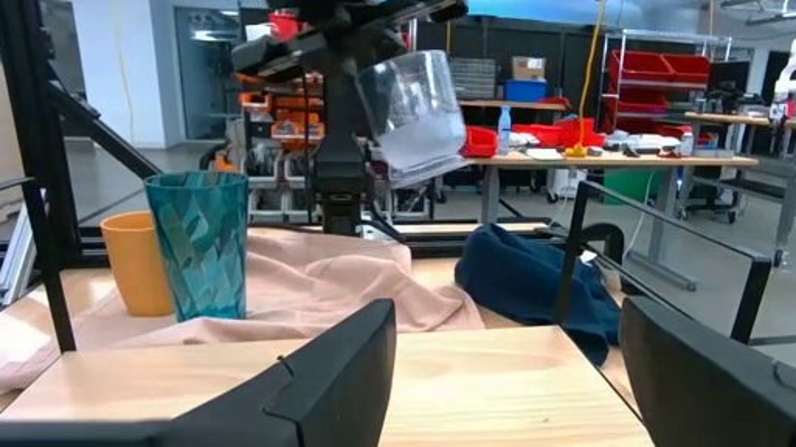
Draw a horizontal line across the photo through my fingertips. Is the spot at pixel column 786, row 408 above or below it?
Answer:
below
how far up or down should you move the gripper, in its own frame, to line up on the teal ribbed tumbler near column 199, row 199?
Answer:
down by 7.2 cm
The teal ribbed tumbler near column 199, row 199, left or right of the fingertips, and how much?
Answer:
left by 24.1 cm
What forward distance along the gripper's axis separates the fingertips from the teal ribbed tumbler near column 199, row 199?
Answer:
about 33.1 cm
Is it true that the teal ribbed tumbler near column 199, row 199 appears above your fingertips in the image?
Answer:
yes
